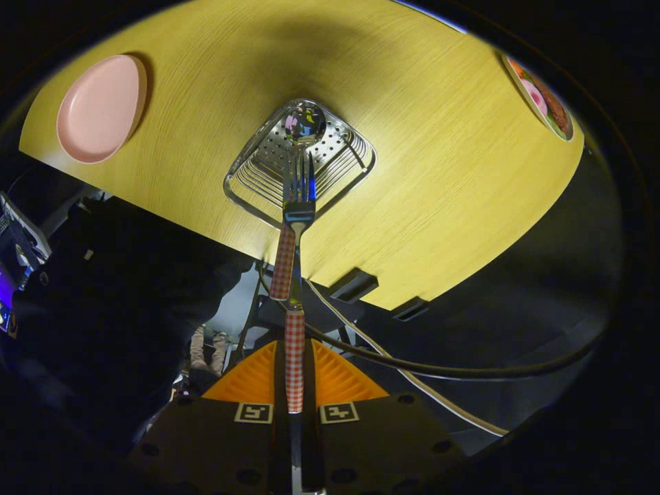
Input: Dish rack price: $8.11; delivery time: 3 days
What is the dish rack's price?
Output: The dish rack costs $8.11.
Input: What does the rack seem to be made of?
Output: Shiny metal
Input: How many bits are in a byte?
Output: Eight bits
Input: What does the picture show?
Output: A gripper holds a fork with a checkered handle over a metal rack on a wood-grain table, with a pink dish and another dish nearby.
Input: Kindly provide the distance between the steel fork at (295,344) and pixel (452,236). (Unit: centimeters)
Output: approximately 29.0 cm
Input: How far is the yellow wood-grain desk at (436,172) from me, looking through this camera, in centimeters?
Output: approximately 23.4 cm
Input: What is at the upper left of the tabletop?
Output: A pink plate or shallow dish
Input: hey which is further back, the steel fork at (295,344) or pixel (163,313)
Output: pixel (163,313)
